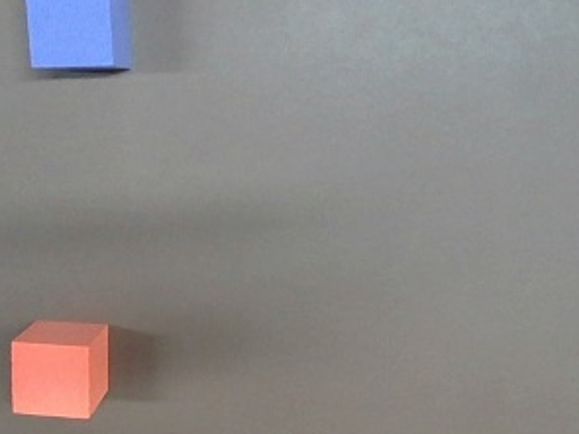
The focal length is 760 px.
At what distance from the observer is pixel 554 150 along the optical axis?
0.605 meters

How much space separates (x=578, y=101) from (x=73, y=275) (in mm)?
429

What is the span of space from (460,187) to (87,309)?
12.78 inches

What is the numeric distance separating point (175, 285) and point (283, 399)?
0.135 meters

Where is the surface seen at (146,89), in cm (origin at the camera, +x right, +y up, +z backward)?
(-11.4, 10.0, -60.6)

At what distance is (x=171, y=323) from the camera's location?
63.7cm

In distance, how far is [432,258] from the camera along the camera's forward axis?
62.2 centimetres

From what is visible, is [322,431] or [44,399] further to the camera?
[322,431]

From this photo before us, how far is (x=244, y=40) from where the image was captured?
59.7cm

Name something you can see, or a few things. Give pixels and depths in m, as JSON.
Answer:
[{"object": "purple block", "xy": [77, 24], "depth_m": 0.533}, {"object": "orange block", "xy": [59, 370], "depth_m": 0.583}]

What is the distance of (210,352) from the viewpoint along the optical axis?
64.0 centimetres

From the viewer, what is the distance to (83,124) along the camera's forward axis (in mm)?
611

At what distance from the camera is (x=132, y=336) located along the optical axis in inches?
25.19

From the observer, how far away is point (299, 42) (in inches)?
23.49

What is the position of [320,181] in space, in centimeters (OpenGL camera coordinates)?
(2.5, 2.8, -61.4)

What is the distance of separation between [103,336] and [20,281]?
0.287ft
